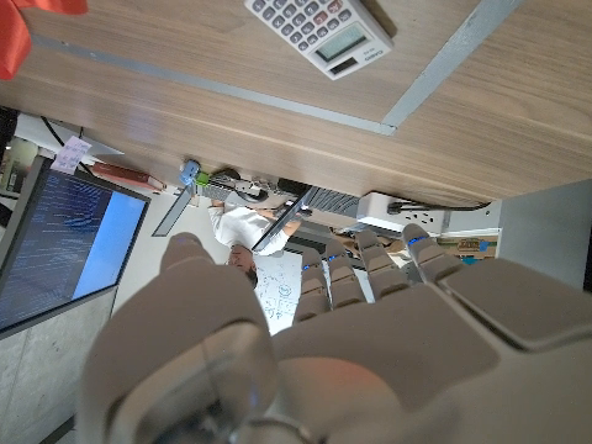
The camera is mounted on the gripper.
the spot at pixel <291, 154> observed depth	42.7 cm
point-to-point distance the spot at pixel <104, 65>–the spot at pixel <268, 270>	180.2 cm
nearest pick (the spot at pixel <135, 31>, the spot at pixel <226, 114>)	the spot at pixel <135, 31>
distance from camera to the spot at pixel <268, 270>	203.1 cm
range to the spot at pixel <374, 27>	17.3 cm
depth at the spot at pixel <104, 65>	29.8 cm
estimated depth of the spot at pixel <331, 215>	101.2 cm
